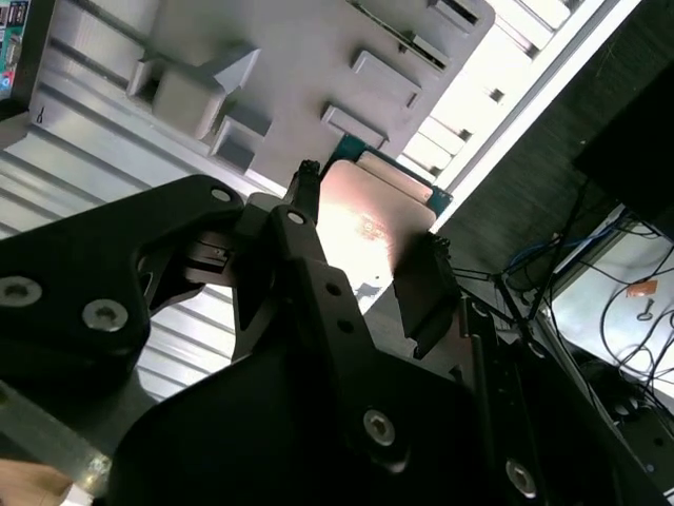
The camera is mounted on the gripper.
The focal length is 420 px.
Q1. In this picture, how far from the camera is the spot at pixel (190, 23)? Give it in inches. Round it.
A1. 12

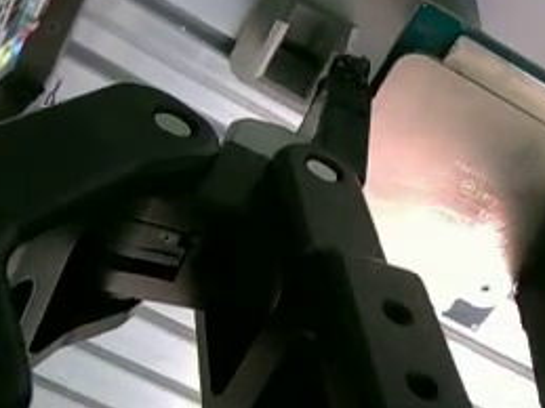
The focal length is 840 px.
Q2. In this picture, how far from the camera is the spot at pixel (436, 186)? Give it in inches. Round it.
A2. 6

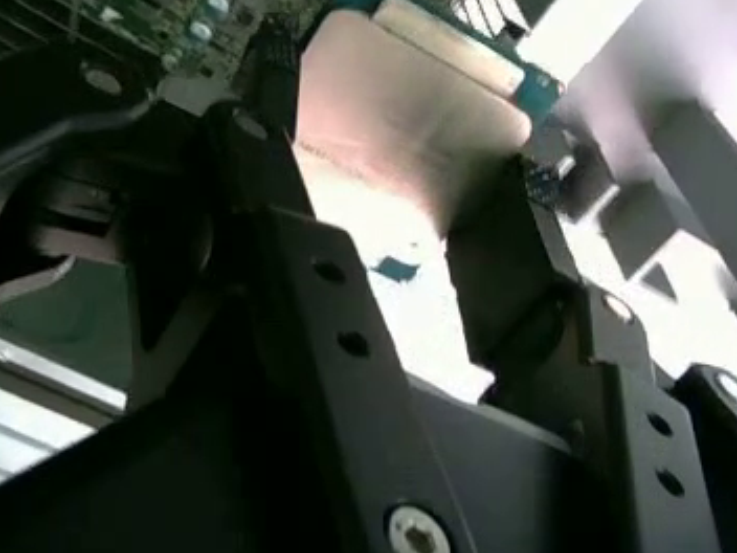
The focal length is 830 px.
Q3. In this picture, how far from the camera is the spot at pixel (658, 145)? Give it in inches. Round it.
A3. 16

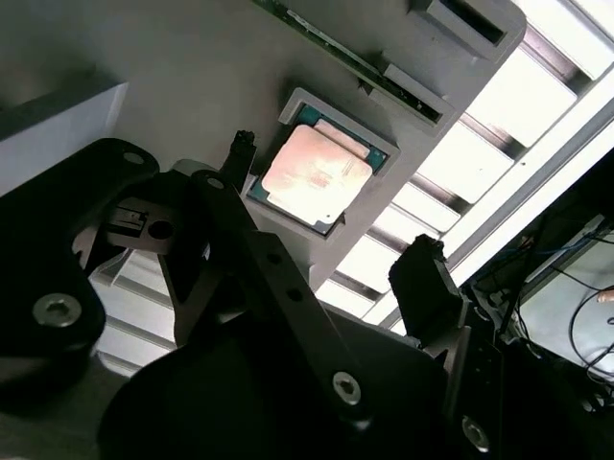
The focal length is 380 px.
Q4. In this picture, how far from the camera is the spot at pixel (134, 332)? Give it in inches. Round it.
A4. 11

